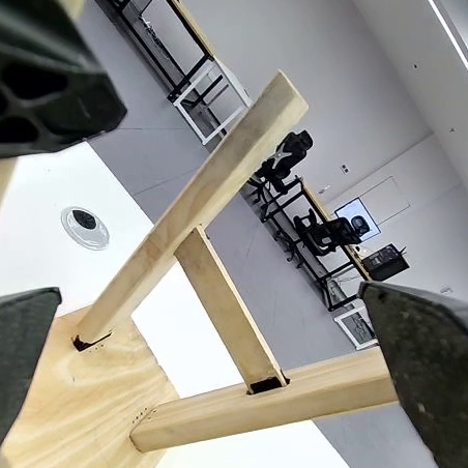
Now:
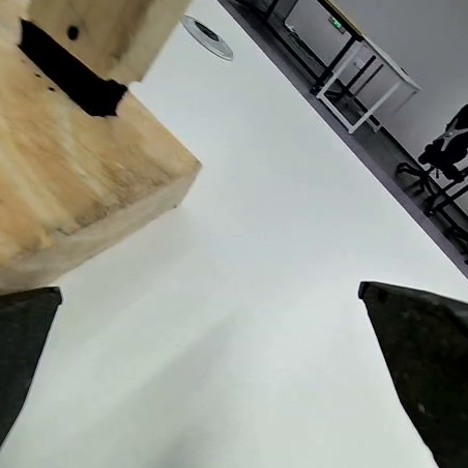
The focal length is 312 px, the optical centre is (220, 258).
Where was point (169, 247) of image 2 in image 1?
out of view
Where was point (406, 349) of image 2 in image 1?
on the gripper
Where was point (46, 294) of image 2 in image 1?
on the gripper
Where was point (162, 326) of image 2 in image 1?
out of view
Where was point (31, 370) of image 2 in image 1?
on the gripper
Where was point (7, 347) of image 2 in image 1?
on the gripper
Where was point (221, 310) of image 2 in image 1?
out of view
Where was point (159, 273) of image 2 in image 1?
out of view
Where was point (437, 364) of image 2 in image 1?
on the gripper
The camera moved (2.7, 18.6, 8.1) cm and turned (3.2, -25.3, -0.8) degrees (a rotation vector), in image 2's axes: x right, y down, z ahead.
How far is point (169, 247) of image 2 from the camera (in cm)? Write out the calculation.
Same point in image 1: out of view, so can't triangulate
Depth by eye ≈ 15.9 cm
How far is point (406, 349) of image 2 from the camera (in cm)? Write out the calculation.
Same point in image 1: it moves with the camera, so can't triangulate
Depth by eye ≈ 7.5 cm
